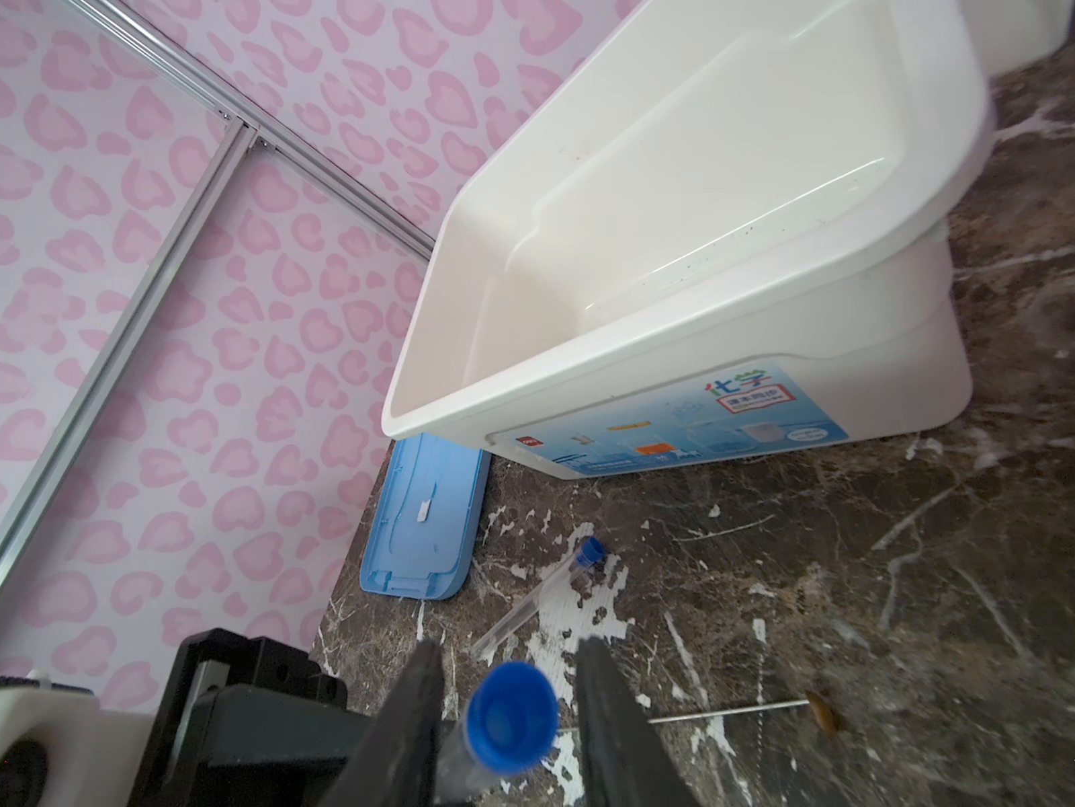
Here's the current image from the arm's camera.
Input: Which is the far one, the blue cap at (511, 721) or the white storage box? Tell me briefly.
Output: The white storage box sits farther back.
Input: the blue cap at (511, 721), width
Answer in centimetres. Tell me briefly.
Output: Around 1.5 centimeters, I'd say.
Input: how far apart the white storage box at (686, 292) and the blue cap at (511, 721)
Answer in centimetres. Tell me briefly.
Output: approx 12.6 centimeters
